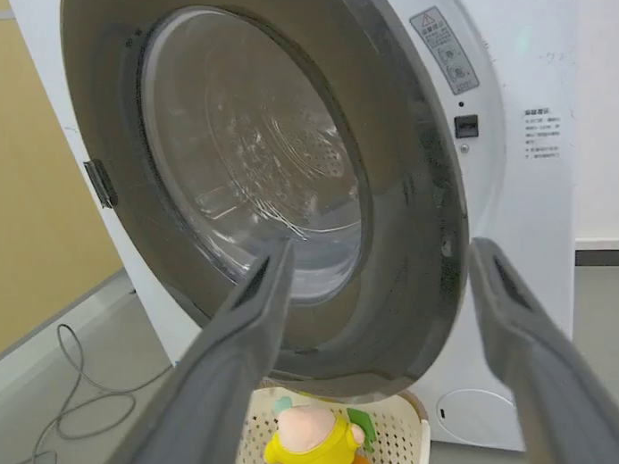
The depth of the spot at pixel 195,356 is 7.9 centimetres.
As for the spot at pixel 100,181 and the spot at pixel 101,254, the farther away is the spot at pixel 101,254.
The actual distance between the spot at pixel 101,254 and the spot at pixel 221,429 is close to 136.4 centimetres.
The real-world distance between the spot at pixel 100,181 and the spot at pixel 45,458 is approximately 61.0 centimetres.
